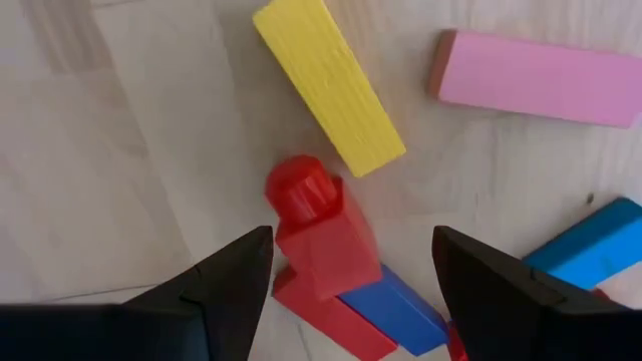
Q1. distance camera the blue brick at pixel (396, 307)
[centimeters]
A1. approx. 17 centimeters

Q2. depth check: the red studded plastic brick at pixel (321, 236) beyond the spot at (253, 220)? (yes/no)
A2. no

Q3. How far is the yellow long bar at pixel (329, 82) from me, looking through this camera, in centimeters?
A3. approx. 12 centimeters

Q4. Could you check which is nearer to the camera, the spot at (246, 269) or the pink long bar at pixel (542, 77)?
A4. the spot at (246, 269)

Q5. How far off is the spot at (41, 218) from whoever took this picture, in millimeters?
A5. approx. 167 millimeters

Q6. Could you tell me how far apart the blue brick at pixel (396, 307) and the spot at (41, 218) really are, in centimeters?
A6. approx. 19 centimeters

